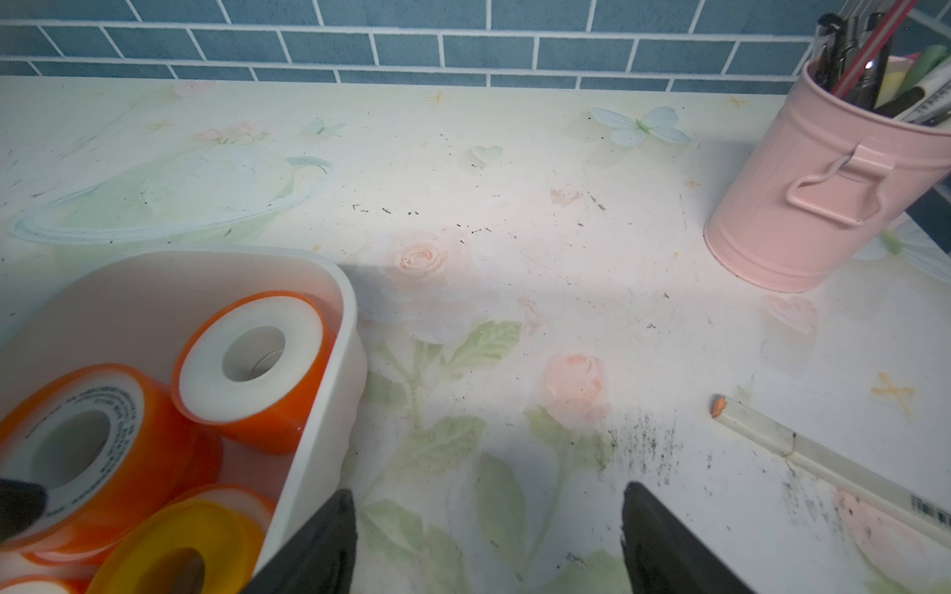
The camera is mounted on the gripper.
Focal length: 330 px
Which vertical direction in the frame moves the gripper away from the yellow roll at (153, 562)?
up
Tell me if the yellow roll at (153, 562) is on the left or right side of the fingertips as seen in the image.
left
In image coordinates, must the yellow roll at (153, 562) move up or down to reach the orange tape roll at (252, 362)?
up
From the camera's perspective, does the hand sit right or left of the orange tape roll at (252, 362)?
right
